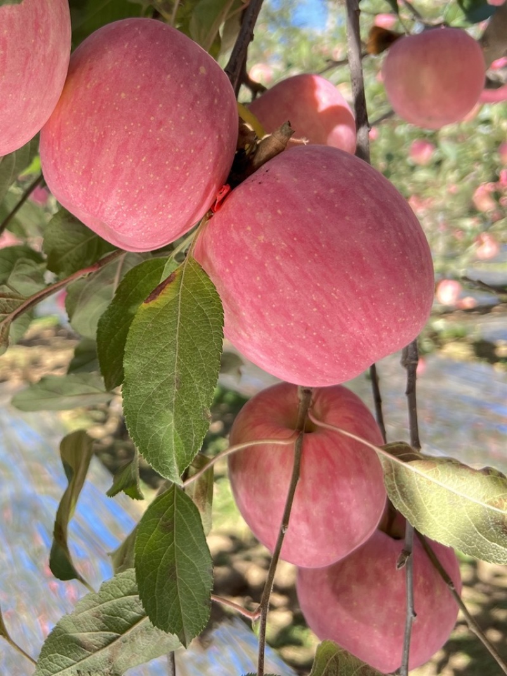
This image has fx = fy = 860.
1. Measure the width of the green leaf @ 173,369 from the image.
about 3.2 centimeters
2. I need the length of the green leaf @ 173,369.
about 7.6 centimeters
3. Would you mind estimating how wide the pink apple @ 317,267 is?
about 8.4 centimeters
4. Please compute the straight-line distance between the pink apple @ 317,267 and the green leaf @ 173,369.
about 6.4 centimeters
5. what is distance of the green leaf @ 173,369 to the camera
about 30.2 centimeters
